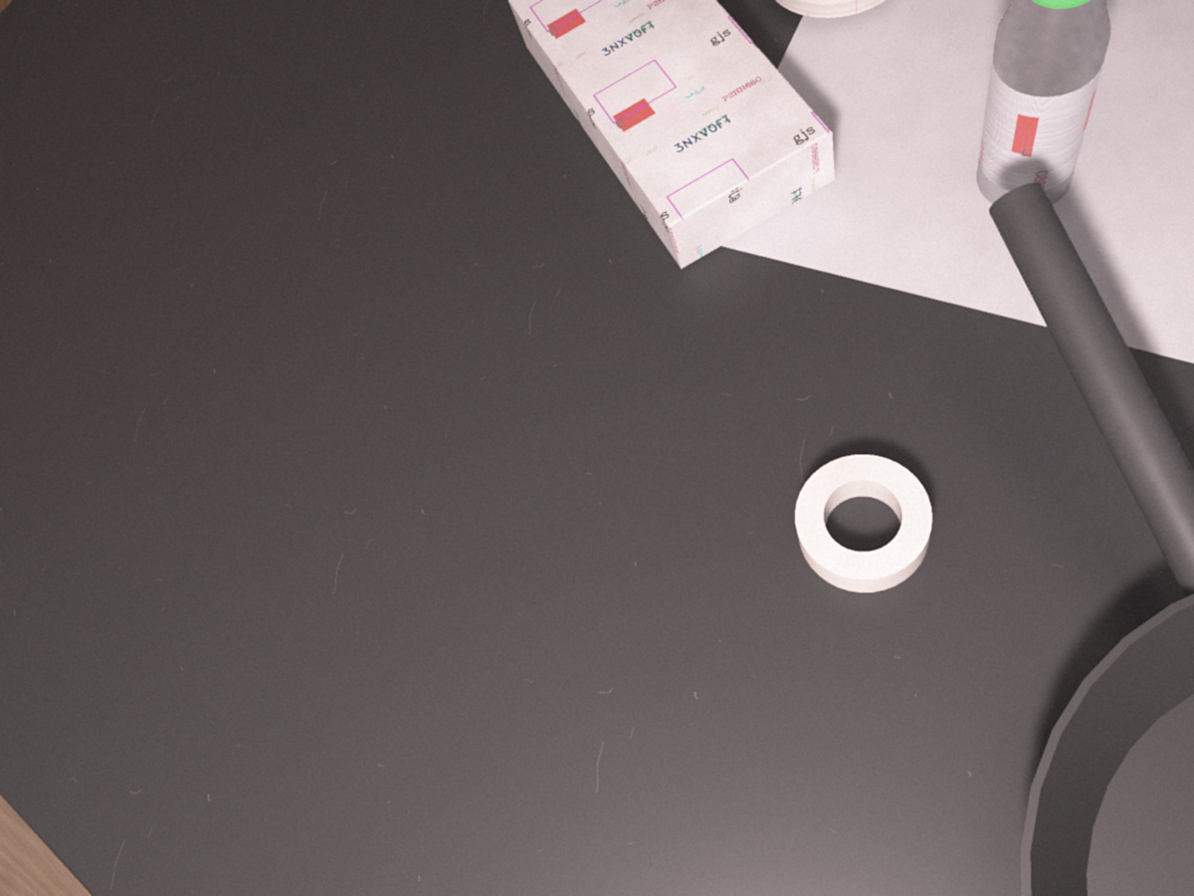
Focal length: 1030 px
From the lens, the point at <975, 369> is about 46.2cm away.
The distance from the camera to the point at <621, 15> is 55.1cm.
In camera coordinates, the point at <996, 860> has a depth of 38.2cm.
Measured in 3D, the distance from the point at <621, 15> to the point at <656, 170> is 10.8cm.
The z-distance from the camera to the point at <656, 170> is 50.3cm.
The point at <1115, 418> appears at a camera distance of 38.3cm.
